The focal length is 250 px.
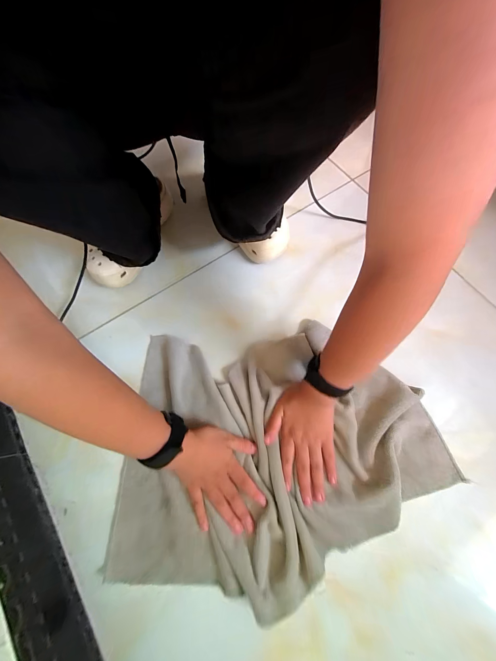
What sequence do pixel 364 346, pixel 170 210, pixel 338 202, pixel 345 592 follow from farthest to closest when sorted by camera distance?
pixel 338 202, pixel 170 210, pixel 345 592, pixel 364 346

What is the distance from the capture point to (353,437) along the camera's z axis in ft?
1.238

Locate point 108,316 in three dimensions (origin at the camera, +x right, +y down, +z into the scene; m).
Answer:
(-0.253, -0.026, 0.459)

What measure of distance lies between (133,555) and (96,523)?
0.234 ft

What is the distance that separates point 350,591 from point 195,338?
0.428 m

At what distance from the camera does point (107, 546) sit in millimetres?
351

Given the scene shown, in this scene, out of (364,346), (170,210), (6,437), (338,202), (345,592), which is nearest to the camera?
(364,346)

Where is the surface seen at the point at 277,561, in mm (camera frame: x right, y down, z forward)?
(39, 304, 333)

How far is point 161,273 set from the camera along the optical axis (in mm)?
496

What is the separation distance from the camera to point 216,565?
1.117 ft

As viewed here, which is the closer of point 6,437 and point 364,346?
point 364,346

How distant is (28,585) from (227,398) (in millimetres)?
307

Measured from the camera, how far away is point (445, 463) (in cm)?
37.9

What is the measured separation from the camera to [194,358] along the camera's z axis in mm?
429

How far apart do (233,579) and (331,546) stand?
0.134m

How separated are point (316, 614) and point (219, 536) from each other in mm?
161

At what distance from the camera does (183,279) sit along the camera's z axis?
1.641 ft

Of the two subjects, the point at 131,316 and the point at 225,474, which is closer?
the point at 225,474

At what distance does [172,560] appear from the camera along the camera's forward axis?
343 mm

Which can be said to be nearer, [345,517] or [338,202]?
[345,517]

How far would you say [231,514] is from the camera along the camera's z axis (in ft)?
1.157

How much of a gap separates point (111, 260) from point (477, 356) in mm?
641

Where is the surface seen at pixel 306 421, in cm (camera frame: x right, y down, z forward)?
(8.6, 13.2, 36.7)
